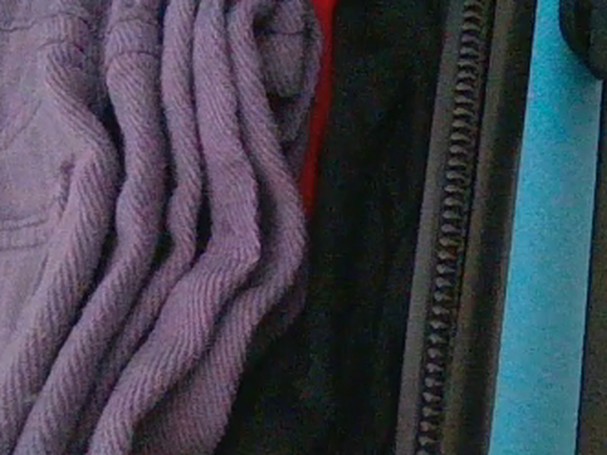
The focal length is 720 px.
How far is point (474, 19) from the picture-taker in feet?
0.271

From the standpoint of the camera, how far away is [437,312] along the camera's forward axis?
77mm

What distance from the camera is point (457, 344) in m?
0.076

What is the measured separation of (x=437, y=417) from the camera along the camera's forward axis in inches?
2.96
